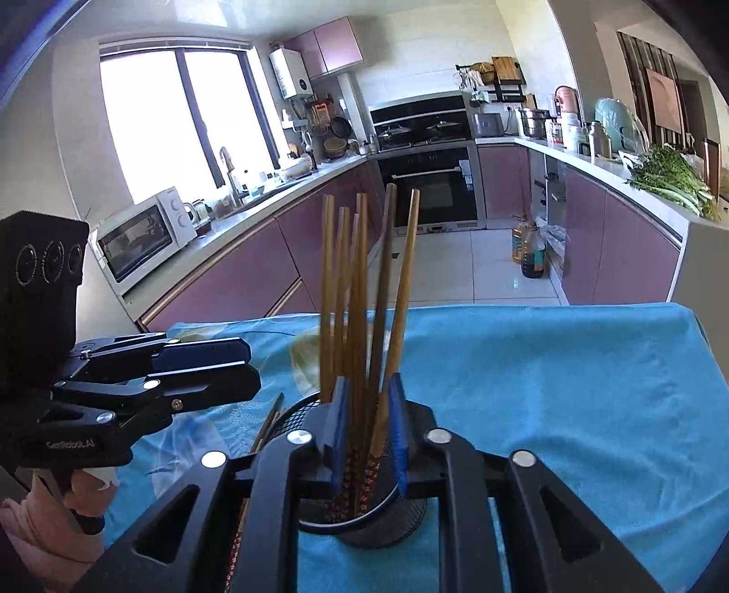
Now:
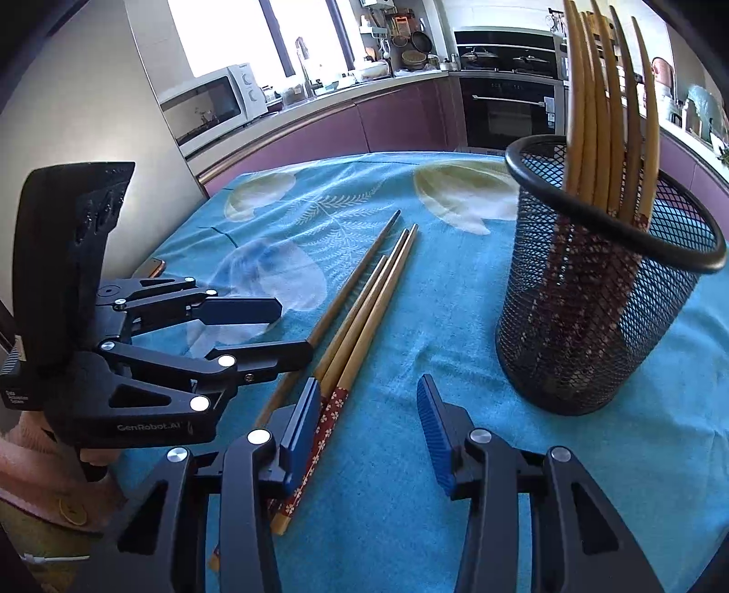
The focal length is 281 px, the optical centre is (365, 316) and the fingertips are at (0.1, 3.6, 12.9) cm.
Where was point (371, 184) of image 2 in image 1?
[260, 360]
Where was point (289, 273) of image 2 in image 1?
[209, 447]
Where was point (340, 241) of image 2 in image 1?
[238, 421]
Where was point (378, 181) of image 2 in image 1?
[265, 357]
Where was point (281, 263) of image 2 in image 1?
[203, 438]
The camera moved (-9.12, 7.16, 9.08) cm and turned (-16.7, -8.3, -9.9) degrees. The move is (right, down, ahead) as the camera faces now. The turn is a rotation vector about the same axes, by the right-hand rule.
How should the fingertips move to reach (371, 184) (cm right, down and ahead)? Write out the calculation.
Match in image 1: (260, 360)
Lens distortion: too large to triangulate
Depth by eye ~ 27.1 cm
Right of the camera ~ 0.6 cm
Down from the camera ~ -13.8 cm
From the fingertips = (right, down, depth) - fingertips = (0.6, -13.8, 27.1) - (0.1, 3.6, 12.9) = (0.5, -17.4, 14.2) cm
Is that point where the fingertips would close? no
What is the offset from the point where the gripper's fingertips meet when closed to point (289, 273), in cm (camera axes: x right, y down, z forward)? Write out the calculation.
Match in image 1: (209, 447)
Lens distortion: too large to triangulate
Depth by eye ~ 21.7 cm
Right of the camera ~ -6.1 cm
Down from the camera ~ -3.4 cm
From the fingertips = (right, down, depth) - fingertips = (-6.1, -3.4, 21.7) - (0.1, 3.6, 12.9) = (-6.2, -7.0, 8.8) cm
Is that point where the fingertips would close? no
